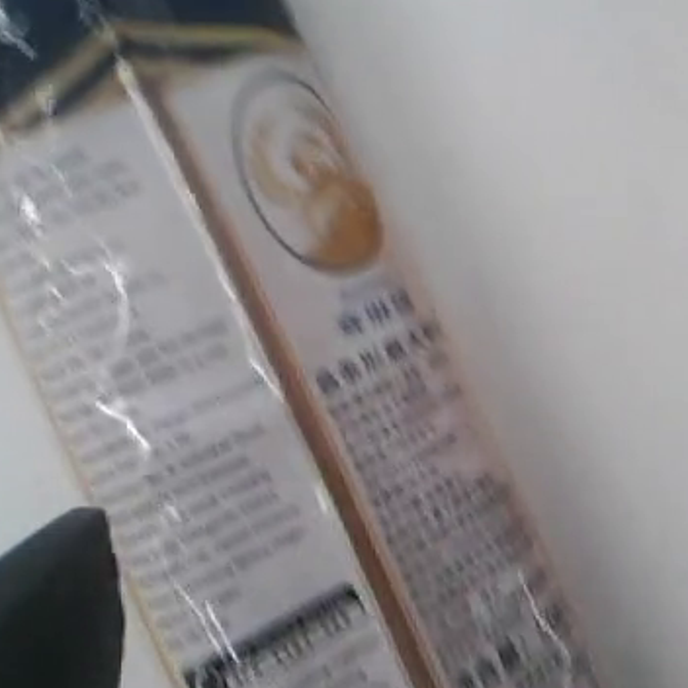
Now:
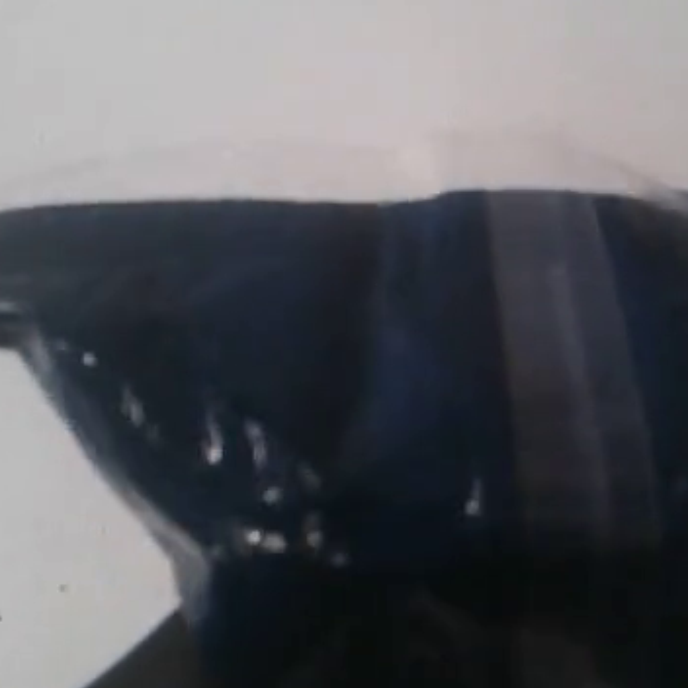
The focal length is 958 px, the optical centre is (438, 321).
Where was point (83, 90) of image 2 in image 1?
out of view
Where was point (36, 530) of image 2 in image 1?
out of view
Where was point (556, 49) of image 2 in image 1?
out of view
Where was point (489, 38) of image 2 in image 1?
out of view
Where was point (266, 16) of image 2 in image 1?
out of view
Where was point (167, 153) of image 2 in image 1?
out of view
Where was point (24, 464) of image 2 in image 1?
out of view
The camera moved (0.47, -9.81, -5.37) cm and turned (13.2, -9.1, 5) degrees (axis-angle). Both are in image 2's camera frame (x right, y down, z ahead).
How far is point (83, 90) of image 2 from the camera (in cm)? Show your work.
Match in image 1: out of view, so can't triangulate
Estimated depth ≈ 37.4 cm
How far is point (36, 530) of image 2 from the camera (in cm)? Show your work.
Match in image 1: out of view, so can't triangulate
Estimated depth ≈ 30.7 cm
